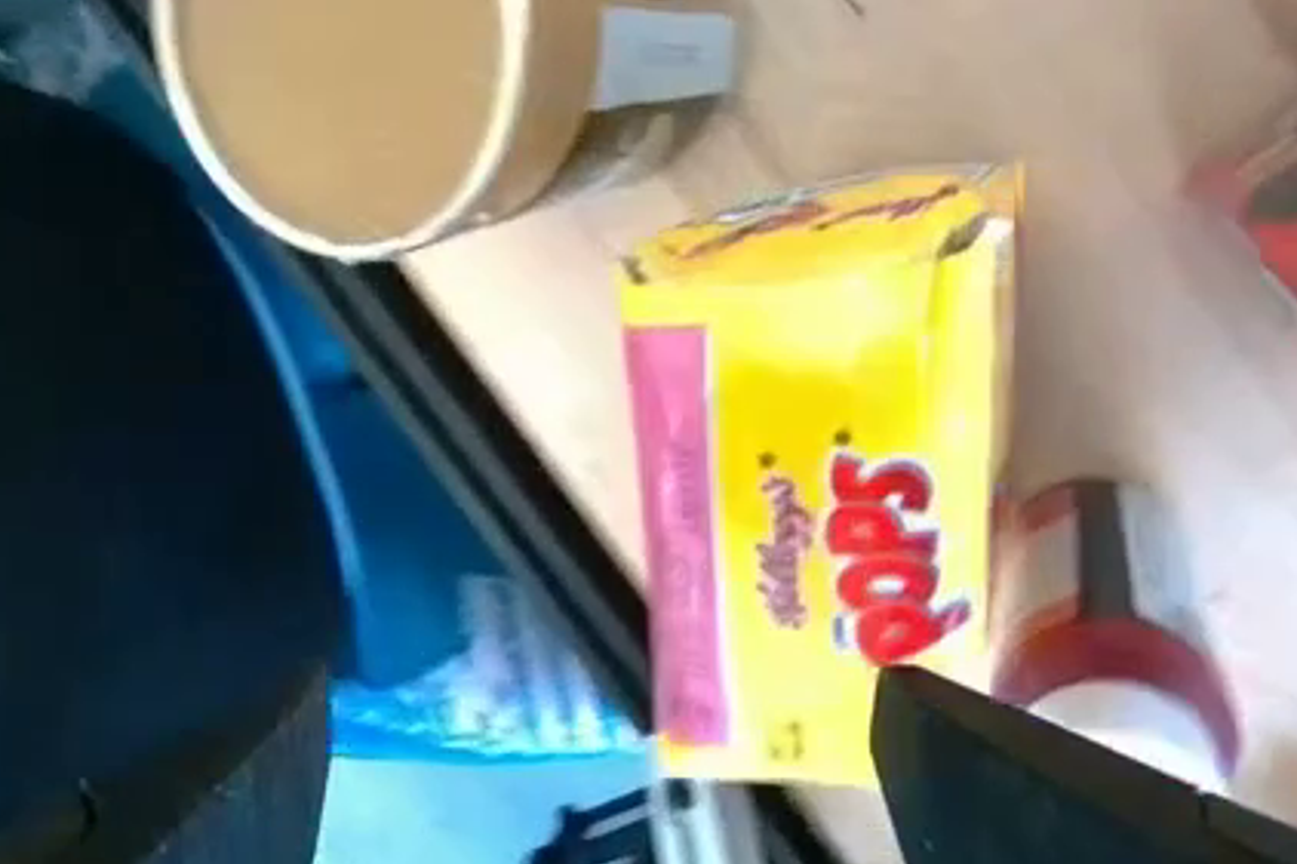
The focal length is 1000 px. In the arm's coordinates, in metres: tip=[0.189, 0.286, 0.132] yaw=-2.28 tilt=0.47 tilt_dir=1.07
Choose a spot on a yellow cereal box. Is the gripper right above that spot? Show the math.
Yellow cereal box: pixel (831, 499)
Where the gripper would land: (749, 517)
Error right in the image ≈ 0.012 m
Error up in the image ≈ 0.005 m
Image right, in the arm's axes = (cos(yaw), sin(yaw)) = (cos(-2.28), sin(-2.28)) = (-0.651, -0.759)
Image up, in the arm's axes = (-sin(yaw), cos(yaw)) = (0.759, -0.651)
Move = error right · image right + error up · image up = 0.012 · (-0.651, -0.759) + 0.005 · (0.759, -0.651) = (-0.004, -0.012) m
Target = tip + move = (0.189, 0.286) + (-0.004, -0.012) = (0.185, 0.274) m
Length of the move = √((-0.004)² + (-0.012)²) = 0.013 m
Lined up (within 0.02 m)? 0.013 < 0.02, so yes
